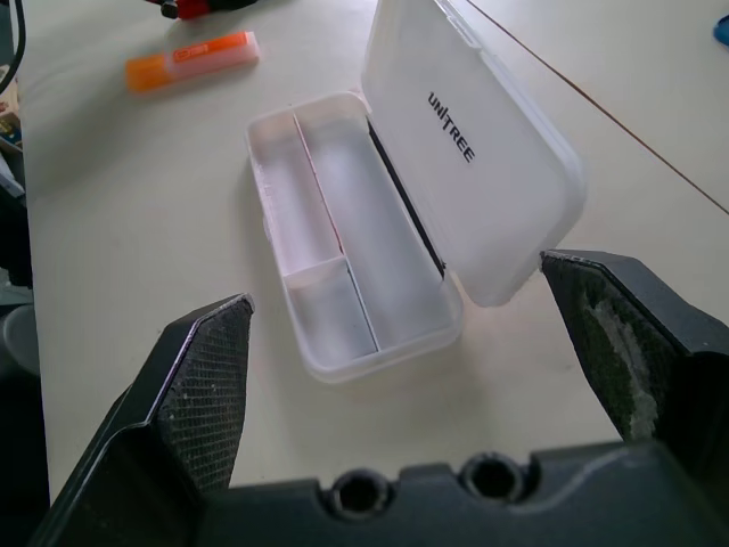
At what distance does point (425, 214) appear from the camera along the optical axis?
247mm

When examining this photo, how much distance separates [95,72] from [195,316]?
38.2 centimetres

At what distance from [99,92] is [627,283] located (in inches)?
15.80

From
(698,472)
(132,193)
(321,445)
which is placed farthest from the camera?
(132,193)

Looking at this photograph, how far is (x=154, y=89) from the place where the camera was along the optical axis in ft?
1.155

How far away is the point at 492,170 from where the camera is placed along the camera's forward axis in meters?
0.199

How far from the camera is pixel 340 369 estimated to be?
21.6 centimetres

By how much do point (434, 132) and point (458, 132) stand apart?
20 mm

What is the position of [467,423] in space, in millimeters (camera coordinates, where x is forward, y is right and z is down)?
(209, 51, 70)

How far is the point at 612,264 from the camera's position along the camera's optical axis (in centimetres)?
7.7

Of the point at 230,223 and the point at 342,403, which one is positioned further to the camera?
the point at 230,223

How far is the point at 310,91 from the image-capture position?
1.097 ft

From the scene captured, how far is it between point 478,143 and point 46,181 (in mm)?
288

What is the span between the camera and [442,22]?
0.226 meters

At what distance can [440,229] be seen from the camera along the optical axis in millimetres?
236

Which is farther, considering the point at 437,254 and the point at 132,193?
the point at 132,193

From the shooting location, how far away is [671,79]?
32.0 cm

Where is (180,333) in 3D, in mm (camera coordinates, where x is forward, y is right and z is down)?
(74, -29, 10)

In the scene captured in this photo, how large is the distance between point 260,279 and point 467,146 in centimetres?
13.1

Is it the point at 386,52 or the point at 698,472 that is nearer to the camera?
the point at 698,472

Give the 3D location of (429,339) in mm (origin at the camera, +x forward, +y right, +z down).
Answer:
(223, 35, 33)

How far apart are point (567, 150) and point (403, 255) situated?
0.364 feet

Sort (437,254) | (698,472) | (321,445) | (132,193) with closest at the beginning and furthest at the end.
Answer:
(698,472) → (321,445) → (437,254) → (132,193)
